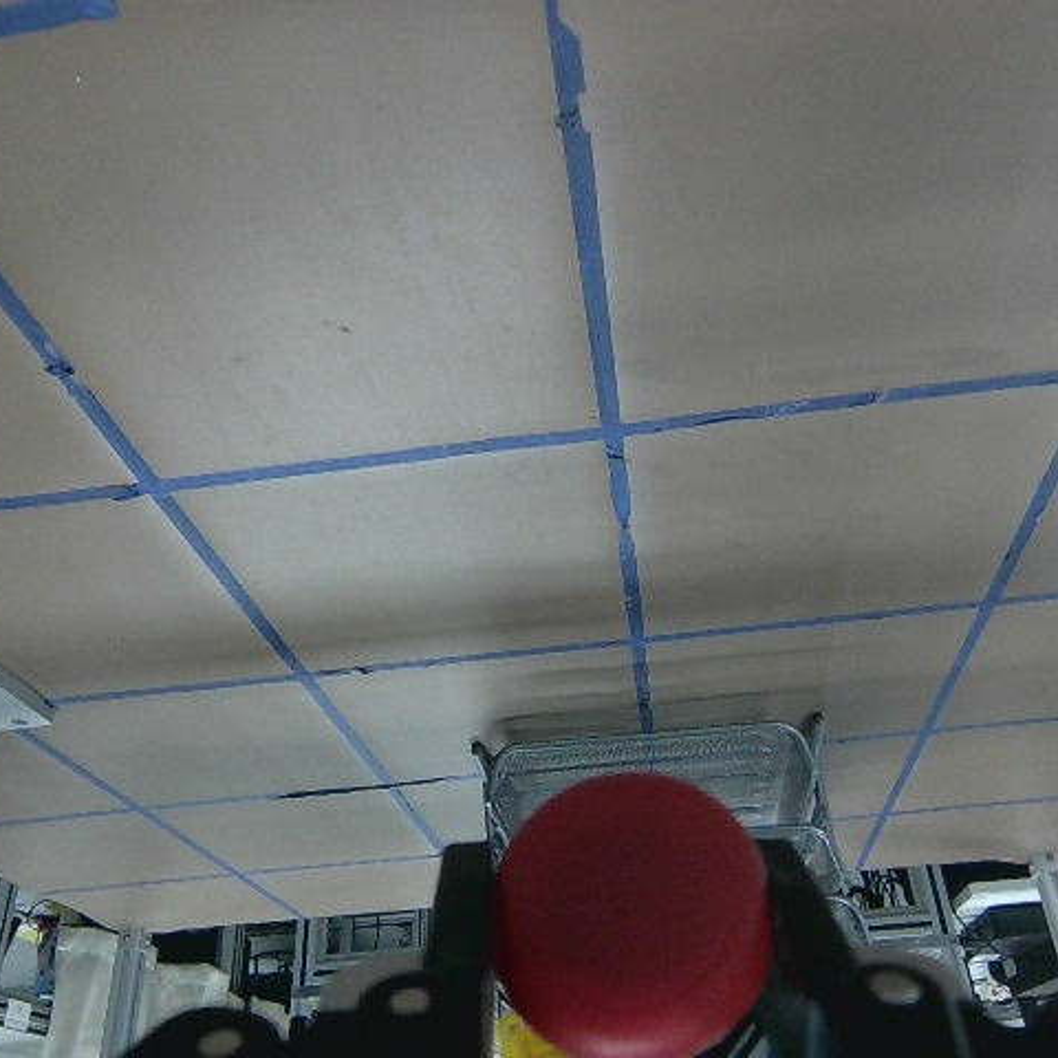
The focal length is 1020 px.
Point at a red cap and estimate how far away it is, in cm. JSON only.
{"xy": [631, 882], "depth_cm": 13.1}
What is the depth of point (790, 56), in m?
0.346
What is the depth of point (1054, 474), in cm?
56.4
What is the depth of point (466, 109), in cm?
35.8
